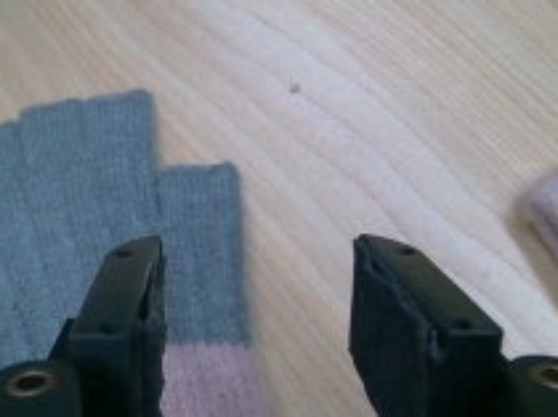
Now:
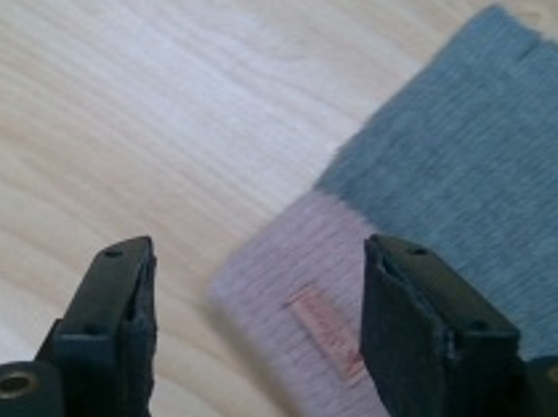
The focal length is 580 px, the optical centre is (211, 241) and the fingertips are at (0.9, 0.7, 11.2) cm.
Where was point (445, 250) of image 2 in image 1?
out of view
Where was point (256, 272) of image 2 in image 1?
out of view
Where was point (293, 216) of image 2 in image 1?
out of view
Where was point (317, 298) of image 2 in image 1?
out of view
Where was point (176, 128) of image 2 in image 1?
[500, 48]
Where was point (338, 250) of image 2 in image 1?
out of view
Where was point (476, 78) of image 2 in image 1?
out of view
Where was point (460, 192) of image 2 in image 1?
out of view
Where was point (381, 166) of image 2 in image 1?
out of view
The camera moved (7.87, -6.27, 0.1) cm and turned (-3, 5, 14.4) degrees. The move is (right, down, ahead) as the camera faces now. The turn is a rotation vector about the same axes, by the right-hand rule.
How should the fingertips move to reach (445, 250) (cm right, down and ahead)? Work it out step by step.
Match in image 1: out of view, so can't triangulate
Depth ≈ 18.4 cm
Right of the camera = (x − centre x) × depth ÷ focal length = (445 − 211) × 18.4 ÷ 580 = 7.4 cm
Down from the camera = (y − centre y) × depth ÷ focal length = (250 − 241) × 18.4 ÷ 580 = 0.3 cm
Offset = (right, down, depth) − fingertips = (7.4, 0.3, 18.4) − (0.9, 0.7, 11.2) = (6.5, -0.4, 7.2) cm
Between the fingers? no
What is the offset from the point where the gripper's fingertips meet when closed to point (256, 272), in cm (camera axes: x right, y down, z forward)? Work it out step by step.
Match in image 1: out of view, so can't triangulate
Depth ≈ 18.2 cm
Right of the camera = (x − centre x) × depth ÷ focal length = (256 − 211) × 18.2 ÷ 580 = 1.4 cm
Down from the camera = (y − centre y) × depth ÷ focal length = (272 − 241) × 18.2 ÷ 580 = 1.0 cm
Offset = (right, down, depth) − fingertips = (1.4, 1.0, 18.2) − (0.9, 0.7, 11.2) = (0.5, 0.3, 7.0) cm
Between the fingers? no
